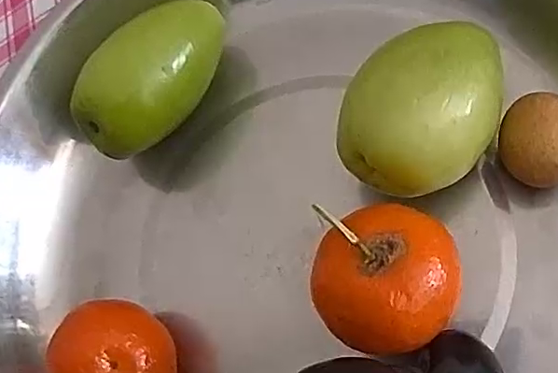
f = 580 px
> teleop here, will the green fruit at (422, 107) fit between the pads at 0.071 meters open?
yes
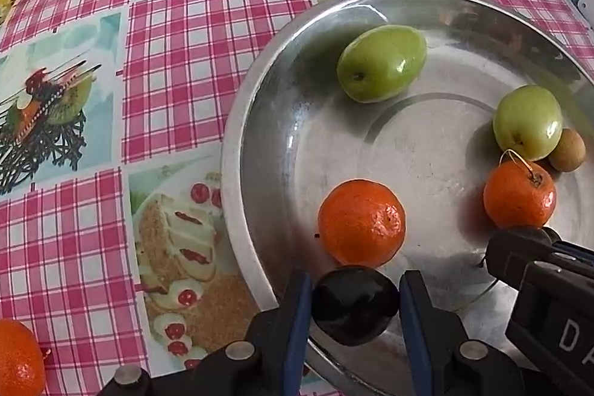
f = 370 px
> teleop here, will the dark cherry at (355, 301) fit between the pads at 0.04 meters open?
yes
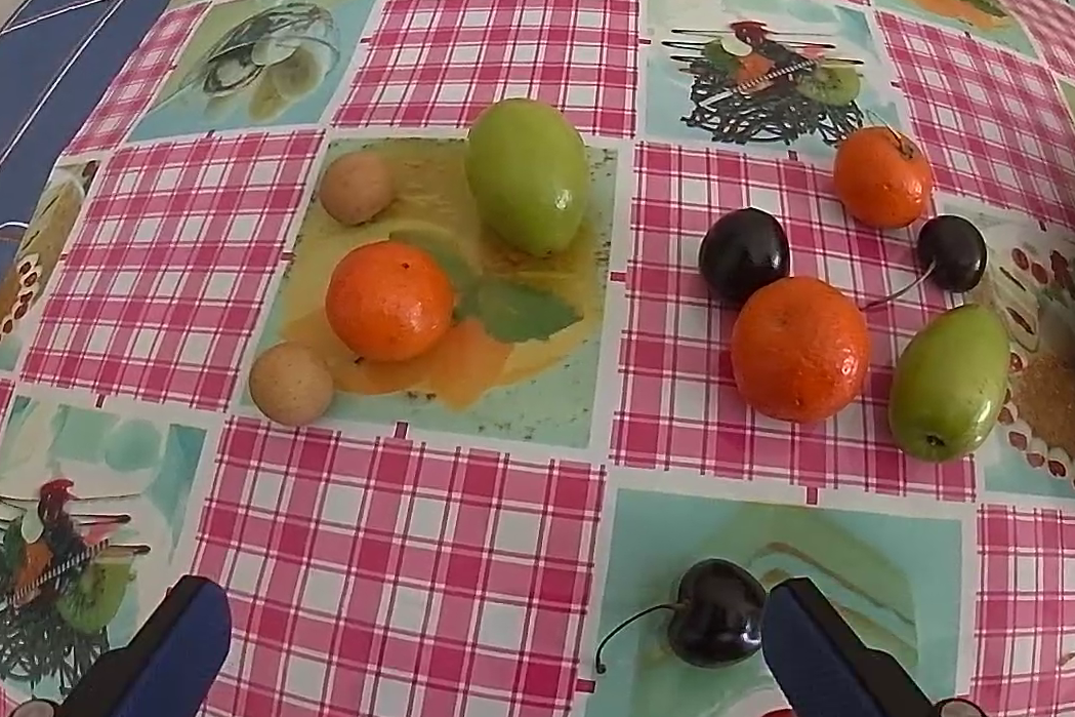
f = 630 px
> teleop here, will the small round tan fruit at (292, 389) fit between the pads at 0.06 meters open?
yes
